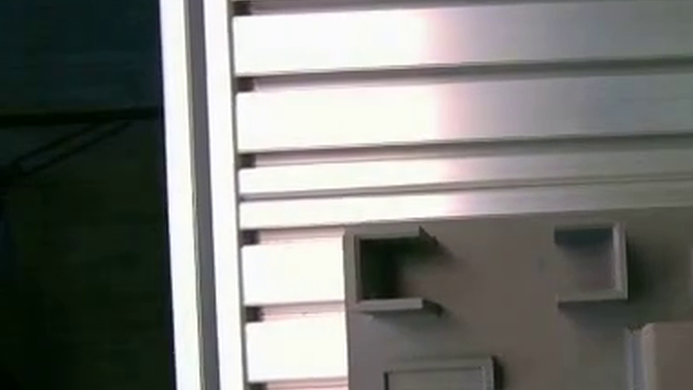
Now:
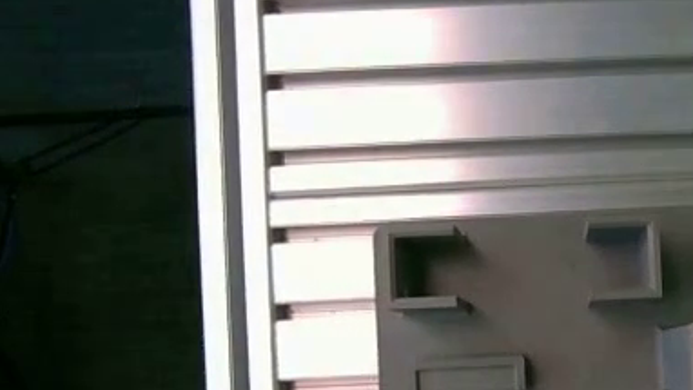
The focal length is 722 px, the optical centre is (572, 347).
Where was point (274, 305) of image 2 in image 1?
[244, 307]
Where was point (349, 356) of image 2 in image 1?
[321, 358]
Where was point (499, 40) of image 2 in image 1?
[477, 42]
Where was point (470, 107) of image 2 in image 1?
[444, 109]
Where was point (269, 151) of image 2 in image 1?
[239, 153]
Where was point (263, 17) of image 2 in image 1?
[233, 19]
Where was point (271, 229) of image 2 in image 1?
[241, 231]
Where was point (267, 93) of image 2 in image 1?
[237, 95]
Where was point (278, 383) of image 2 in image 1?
[249, 385]
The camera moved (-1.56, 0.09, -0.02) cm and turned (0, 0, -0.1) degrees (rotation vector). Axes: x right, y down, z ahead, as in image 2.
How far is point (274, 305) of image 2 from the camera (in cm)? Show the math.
In image 1: (244, 307)
Lens distortion: small
Without the rotation = (244, 307) rotated by (0, 0, 0.1) degrees = (244, 306)
Parallax in x = 244 - 274 = -30 px
Pixels from centre = 244 - 572 = -328 px
Depth = (focal length · move right - pixels from centre · move ahead) / parallax = (722 · (-1.56) - (-328) · (-0.02)) / (-30) = (-1126.32 - 6.56) / (-30) = -1132.88 / (-30) = 37.8 cm
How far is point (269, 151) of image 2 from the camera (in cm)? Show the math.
In image 1: (239, 153)
Lens distortion: small
Without the rotation = (239, 153) rotated by (0, 0, 0.1) degrees = (239, 152)
Parallax in x = 239 - 269 = -30 px
Pixels from centre = 239 - 572 = -333 px
Depth = (focal length · move right - pixels from centre · move ahead) / parallax = (722 · (-1.56) - (-333) · (-0.02)) / (-30) = (-1126.32 - 6.66) / (-30) = -1132.98 / (-30) = 37.8 cm
